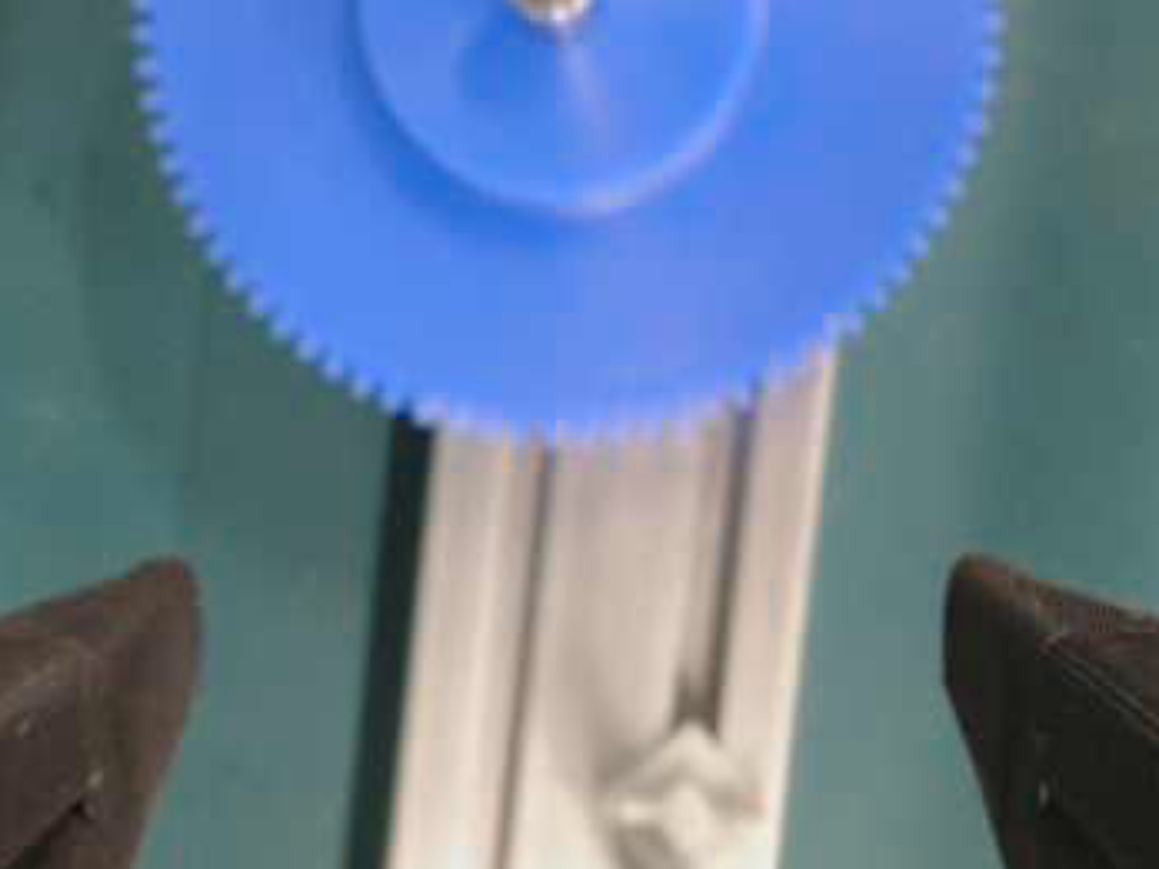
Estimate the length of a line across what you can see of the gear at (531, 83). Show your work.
Physical size ≈ 11.2 cm
Edge pixels: (144, 83), (994, 83)
Apparent size = 994 - 144 = 850 px
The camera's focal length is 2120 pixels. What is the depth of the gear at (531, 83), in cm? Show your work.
Distance = focal length · physical size / apparent size = 2120 · 11.2 / 850 = 27.9 cm
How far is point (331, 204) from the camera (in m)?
0.28
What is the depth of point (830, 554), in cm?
33.0
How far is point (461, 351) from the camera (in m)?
0.28
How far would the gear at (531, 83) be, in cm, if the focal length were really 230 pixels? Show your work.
Distance = focal length · physical size / apparent size = 230 · 11.2 / 850 = 3.0 cm
